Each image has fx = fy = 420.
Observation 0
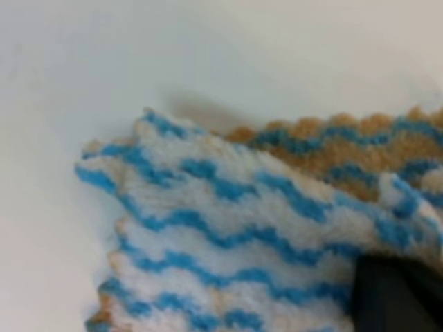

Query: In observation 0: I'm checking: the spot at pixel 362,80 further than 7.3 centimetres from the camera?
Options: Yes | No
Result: Yes
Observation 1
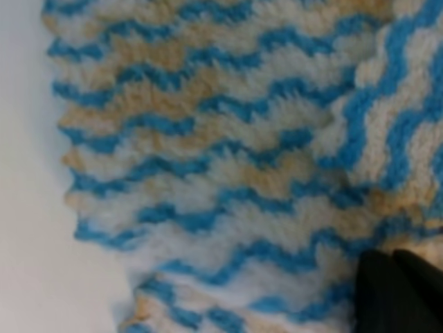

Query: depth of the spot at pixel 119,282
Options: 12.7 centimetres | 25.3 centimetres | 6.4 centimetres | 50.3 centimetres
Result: 12.7 centimetres
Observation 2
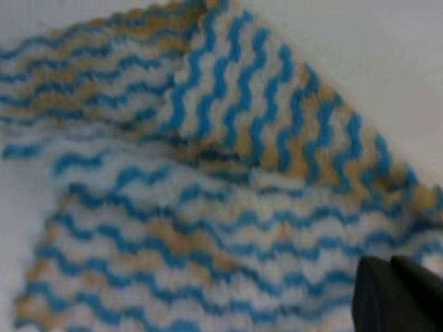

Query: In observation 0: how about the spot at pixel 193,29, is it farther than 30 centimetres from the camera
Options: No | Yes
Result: No
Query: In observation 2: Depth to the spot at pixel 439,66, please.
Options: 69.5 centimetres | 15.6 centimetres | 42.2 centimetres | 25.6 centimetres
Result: 25.6 centimetres
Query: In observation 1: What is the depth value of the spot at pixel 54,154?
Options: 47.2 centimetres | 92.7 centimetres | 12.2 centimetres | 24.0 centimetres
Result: 12.2 centimetres
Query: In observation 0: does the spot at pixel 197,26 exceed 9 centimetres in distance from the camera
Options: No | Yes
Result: Yes
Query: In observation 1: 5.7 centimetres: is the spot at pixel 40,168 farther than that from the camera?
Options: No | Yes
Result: Yes
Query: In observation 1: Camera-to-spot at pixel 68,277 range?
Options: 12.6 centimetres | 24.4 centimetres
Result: 12.6 centimetres
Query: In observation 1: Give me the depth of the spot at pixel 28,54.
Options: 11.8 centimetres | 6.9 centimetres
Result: 11.8 centimetres
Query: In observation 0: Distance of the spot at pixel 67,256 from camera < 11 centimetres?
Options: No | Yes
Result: No
